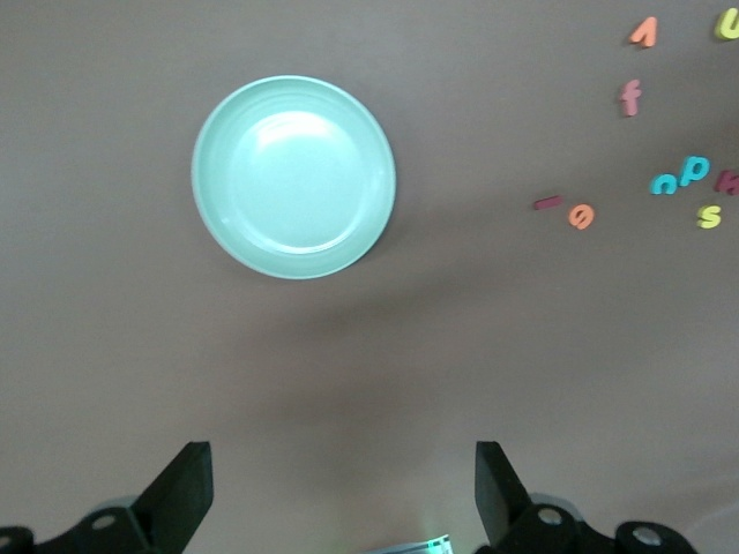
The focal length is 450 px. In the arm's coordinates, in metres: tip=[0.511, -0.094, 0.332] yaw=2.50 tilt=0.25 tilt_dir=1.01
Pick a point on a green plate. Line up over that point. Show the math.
Green plate: at (293, 167)
Spot straight below the gripper: (356, 239)
Gap right in the image ~ -0.062 m
Gap up in the image ~ 0.073 m
Image right, in the arm's axes = (cos(yaw), sin(yaw)) = (cos(2.50), sin(2.50)) = (-0.801, 0.598)
Image up, in the arm's axes = (-sin(yaw), cos(yaw)) = (-0.598, -0.801)
Move = gap right * image right + gap up * image up = -0.062 * (-0.801, 0.598) + 0.073 * (-0.598, -0.801) = (0.006, -0.096) m
Goal = tip + move = (0.511, -0.094) + (0.006, -0.096) = (0.517, -0.190) m
Distance to move = sqrt(0.006**2 + (-0.096)**2) = 0.096 m
Lined up before moving (within 0.02 m)? 0.096 >= 0.02, so no
